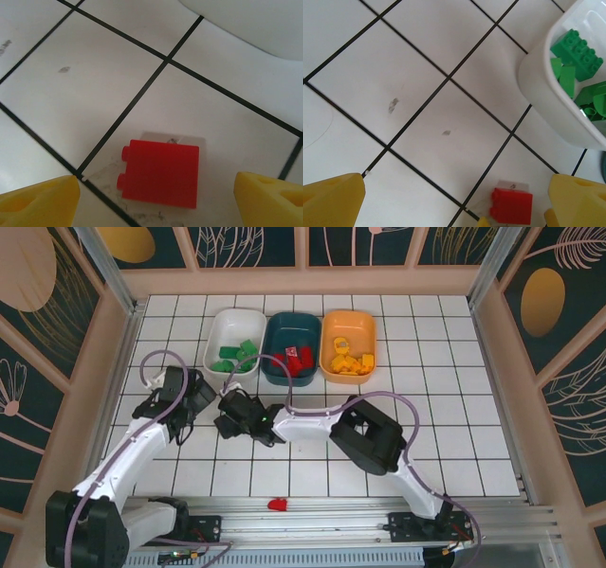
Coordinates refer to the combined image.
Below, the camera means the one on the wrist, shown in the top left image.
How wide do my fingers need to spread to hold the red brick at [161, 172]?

roughly 3.8 cm

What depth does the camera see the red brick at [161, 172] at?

roughly 9.9 cm

